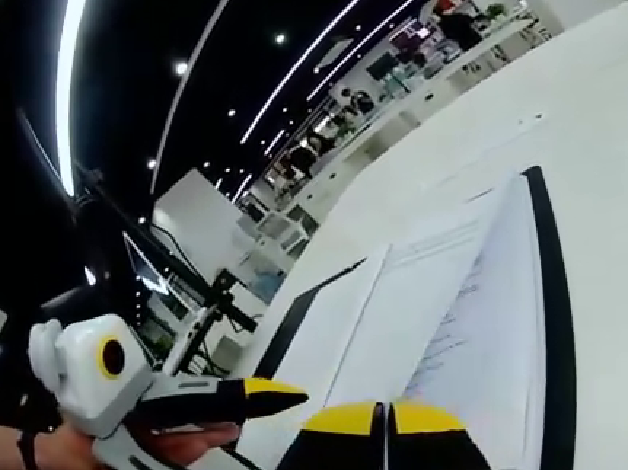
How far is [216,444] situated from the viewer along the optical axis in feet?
0.664

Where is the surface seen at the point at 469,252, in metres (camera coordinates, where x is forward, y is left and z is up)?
(0.230, -0.128, -0.013)

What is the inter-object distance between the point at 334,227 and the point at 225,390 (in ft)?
2.056

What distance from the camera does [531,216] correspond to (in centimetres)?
19.6

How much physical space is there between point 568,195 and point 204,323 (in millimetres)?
675

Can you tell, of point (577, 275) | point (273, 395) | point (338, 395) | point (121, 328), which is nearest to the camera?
point (577, 275)

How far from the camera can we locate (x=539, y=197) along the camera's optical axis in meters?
0.209

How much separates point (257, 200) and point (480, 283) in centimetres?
567.4

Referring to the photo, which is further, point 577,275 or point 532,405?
point 577,275

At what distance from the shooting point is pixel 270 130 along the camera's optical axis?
5.983 m

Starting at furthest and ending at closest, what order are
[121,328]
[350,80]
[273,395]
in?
[350,80], [273,395], [121,328]

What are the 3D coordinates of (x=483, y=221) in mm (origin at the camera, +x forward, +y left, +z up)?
(248, -151, 15)

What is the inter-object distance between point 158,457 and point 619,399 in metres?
0.248

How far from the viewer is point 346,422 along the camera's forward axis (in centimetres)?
8.2

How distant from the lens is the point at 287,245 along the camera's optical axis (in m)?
3.569

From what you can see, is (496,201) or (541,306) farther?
(496,201)

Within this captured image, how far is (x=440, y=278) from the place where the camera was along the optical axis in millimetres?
239

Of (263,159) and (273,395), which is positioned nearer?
(273,395)

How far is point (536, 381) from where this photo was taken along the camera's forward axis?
105mm

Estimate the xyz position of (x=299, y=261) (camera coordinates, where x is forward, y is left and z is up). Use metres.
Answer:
(0.853, 0.041, -0.072)

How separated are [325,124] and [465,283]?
594.8 cm

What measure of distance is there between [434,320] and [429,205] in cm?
22.8

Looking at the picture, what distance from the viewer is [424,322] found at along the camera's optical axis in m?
0.214
